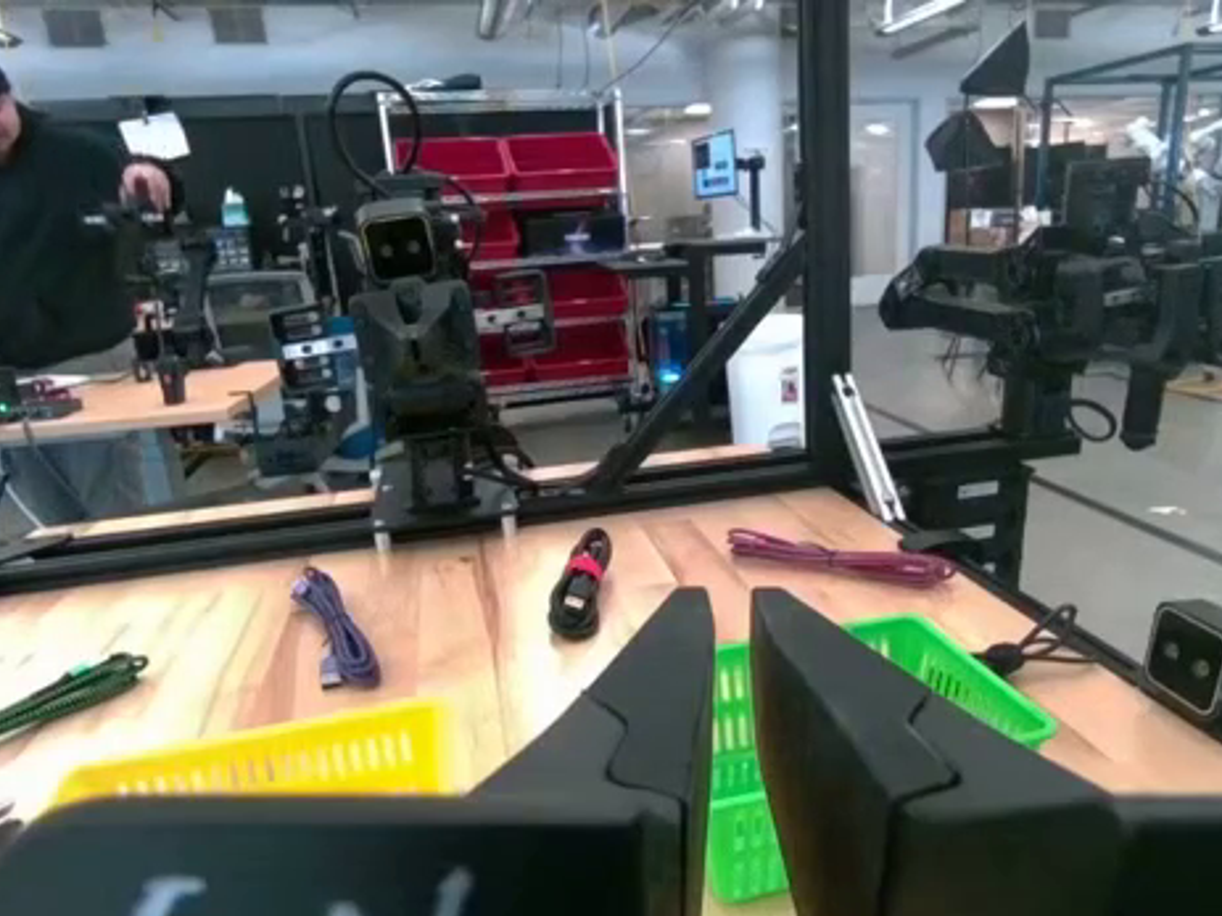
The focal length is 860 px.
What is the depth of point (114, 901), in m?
0.036
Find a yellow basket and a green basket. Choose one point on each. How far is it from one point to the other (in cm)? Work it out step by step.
Yellow basket: at (370, 751), depth ~ 37.0 cm
Green basket: at (745, 861), depth ~ 32.7 cm
Gap in the image plane ~ 16.1 cm
Depth gap = 37.0 - 32.7 = 4.3 cm
Straight-line distance = sqrt(gap in the image plane**2 + depth gap**2) = sqrt(16.1**2 + 4.3**2) = 16.7 cm
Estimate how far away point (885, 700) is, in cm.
7.3
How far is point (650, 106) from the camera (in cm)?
445.9
